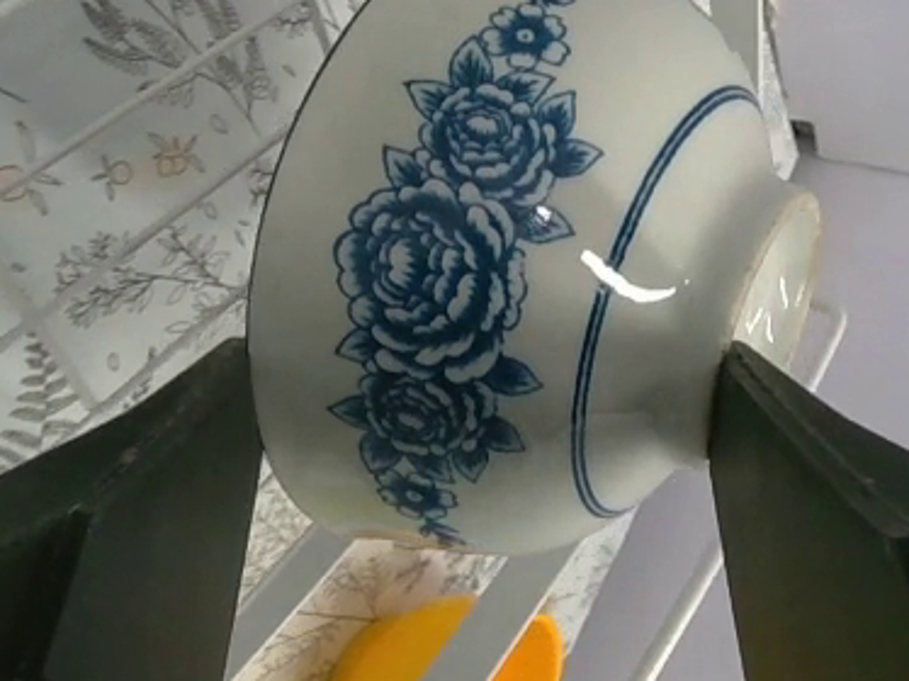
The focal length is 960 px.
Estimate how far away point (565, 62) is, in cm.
12.9
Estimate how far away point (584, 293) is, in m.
0.124
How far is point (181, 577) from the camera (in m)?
0.100
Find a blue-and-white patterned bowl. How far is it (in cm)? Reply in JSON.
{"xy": [528, 224], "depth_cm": 12.3}
